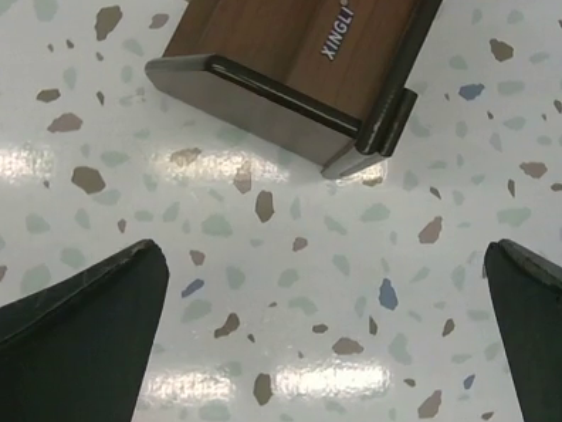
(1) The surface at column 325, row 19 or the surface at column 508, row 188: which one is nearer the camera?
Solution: The surface at column 325, row 19.
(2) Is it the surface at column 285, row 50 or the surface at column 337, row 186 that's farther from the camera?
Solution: The surface at column 337, row 186.
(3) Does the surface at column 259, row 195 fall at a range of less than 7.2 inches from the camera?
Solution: No.
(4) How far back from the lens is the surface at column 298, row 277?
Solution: ~14.8 inches.
